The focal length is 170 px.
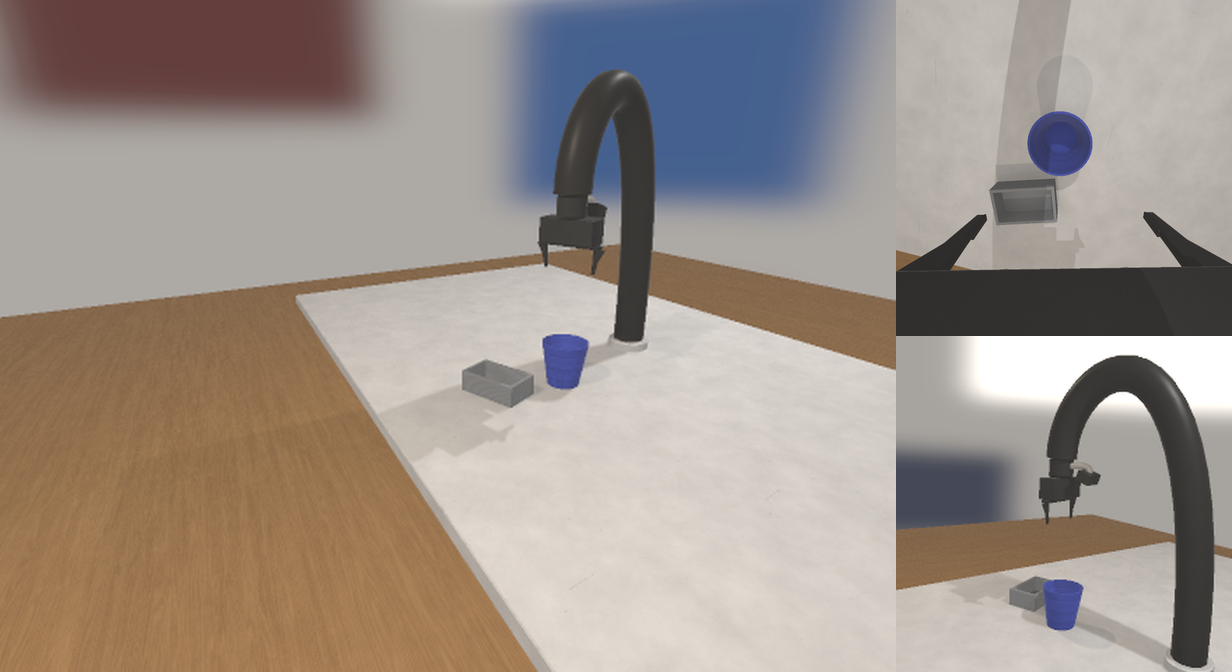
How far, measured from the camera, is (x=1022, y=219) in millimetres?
334

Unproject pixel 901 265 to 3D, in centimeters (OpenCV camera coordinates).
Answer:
(-136.1, 81.7, 142.4)

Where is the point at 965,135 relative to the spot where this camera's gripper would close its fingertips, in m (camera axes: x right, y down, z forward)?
(-0.187, -0.090, 0.220)

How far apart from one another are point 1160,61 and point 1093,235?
1.188 ft

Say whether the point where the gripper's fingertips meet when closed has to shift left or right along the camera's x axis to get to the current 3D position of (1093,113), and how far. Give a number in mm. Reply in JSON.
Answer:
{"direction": "right", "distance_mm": 53}

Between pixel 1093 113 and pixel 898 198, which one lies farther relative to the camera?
pixel 898 198

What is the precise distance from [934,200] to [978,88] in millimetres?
252

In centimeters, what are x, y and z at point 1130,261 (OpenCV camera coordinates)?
(16.2, 22.5, 41.1)

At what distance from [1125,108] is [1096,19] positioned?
0.479ft

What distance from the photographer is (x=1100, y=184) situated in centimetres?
35.1

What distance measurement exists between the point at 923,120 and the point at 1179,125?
1.557 ft

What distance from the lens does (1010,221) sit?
1.092 feet

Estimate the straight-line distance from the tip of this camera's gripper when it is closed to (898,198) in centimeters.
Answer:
43.8

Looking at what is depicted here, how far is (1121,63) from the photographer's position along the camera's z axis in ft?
0.94

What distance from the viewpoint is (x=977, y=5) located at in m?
0.26

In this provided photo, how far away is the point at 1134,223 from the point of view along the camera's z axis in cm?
37.9

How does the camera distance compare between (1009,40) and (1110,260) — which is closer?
(1009,40)

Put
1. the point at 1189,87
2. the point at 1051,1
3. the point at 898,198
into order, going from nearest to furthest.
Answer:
1. the point at 1051,1
2. the point at 1189,87
3. the point at 898,198

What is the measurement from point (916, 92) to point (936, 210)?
237 mm

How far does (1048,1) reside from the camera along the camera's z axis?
0.26 metres

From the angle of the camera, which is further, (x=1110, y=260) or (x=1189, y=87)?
(x=1110, y=260)

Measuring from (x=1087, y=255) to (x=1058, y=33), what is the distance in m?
0.45

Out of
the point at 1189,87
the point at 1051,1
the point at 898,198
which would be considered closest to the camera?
the point at 1051,1

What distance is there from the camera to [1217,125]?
0.32m

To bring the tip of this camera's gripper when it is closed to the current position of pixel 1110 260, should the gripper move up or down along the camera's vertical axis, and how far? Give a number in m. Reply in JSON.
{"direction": "down", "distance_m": 0.194}

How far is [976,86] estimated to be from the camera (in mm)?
296

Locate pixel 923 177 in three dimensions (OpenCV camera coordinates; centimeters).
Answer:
(-28.6, 2.0, 34.7)
